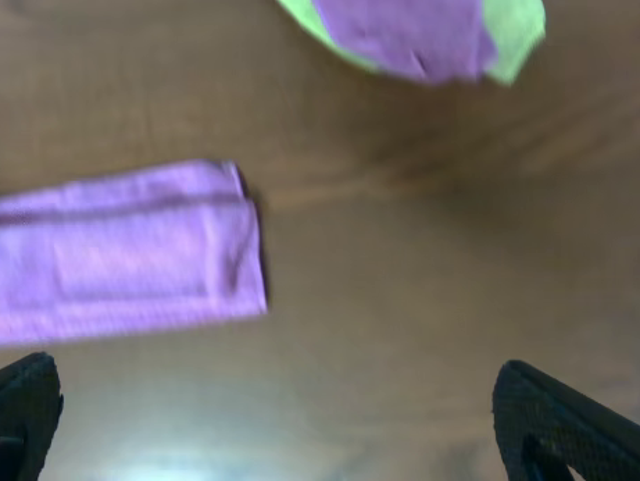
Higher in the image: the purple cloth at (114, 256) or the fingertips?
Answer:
the purple cloth at (114, 256)
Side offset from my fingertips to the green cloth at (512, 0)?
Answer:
right 0.179 m
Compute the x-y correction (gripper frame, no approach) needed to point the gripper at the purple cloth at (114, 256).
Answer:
left 0.120 m, down 0.088 m
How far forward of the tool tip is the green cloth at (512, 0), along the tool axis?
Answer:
0.306 m
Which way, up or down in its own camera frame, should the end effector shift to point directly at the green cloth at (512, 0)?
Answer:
up
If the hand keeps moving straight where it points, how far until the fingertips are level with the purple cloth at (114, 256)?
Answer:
0.226 m
